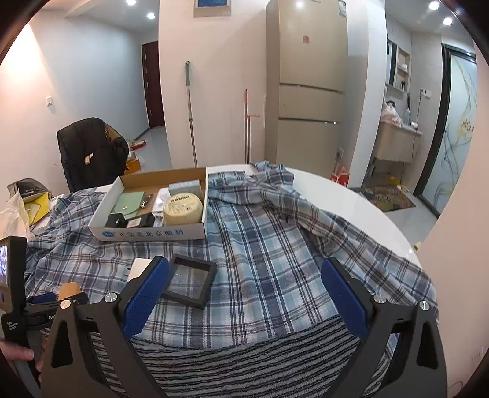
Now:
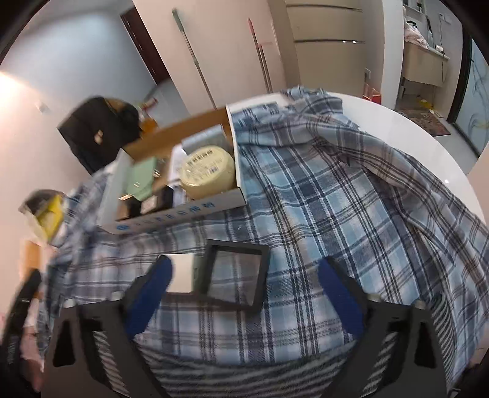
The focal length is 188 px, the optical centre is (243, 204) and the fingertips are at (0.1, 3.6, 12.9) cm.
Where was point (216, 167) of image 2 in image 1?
[190, 207]
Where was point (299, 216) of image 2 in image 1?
[241, 250]
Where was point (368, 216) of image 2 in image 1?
[294, 256]
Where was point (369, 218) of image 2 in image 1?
[295, 257]
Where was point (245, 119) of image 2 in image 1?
[217, 180]
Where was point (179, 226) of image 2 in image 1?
[154, 243]
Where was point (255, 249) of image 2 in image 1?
[206, 264]
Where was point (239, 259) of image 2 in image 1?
[193, 272]
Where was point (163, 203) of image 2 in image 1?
[146, 223]
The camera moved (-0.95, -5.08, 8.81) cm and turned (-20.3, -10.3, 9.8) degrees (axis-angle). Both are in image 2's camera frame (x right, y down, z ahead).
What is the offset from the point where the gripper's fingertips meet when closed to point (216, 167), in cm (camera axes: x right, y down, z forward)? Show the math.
In image 1: (190, 207)
Lens distortion: small
Corrected for the turn = (190, 207) rotated by (20.3, 10.3, -9.8) degrees = (219, 146)
Disparity in y = 146 - 167 = -21 px
Pixels from centre = 146 - 204 = -58 px
Depth = (focal length * move down - pixels from centre * move ahead) / disparity = (188 * (-5.08) - (-58) * 8.81) / (-21) = (-955.04 - (-510.98)) / (-21) = -444.06 / (-21) = 21.1 cm
Right of the camera = (x - centre x) * depth / focal length = (216 - 243) * 21.1 / 188 = -3.0 cm
Down from the camera = (y - centre y) * depth / focal length = (167 - 204) * 21.1 / 188 = -4.2 cm
From the fingertips = (right, down, depth) - fingertips = (-3.0, -4.2, 21.1) - (0.1, 3.6, 12.9) = (-3.1, -7.8, 8.2) cm
Is that point where the fingertips would close? no
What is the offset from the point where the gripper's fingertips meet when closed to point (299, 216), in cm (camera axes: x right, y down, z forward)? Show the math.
In image 1: (241, 250)
Lens distortion: small
Corrected for the turn = (241, 250) rotated by (20.3, 10.3, -9.8) degrees = (277, 179)
Disparity in y = 179 - 216 = -37 px
Pixels from centre = 179 - 204 = -25 px
Depth = (focal length * move down - pixels from centre * move ahead) / disparity = (188 * (-5.08) - (-25) * 8.81) / (-37) = (-955.04 - (-220.25)) / (-37) = -734.79 / (-37) = 19.9 cm
Right of the camera = (x - centre x) * depth / focal length = (299 - 243) * 19.9 / 188 = 5.9 cm
Down from the camera = (y - centre y) * depth / focal length = (216 - 204) * 19.9 / 188 = 1.3 cm
From the fingertips = (right, down, depth) - fingertips = (5.9, 1.3, 19.9) - (0.1, 3.6, 12.9) = (5.8, -2.3, 7.0) cm
Is that point where the fingertips would close? no
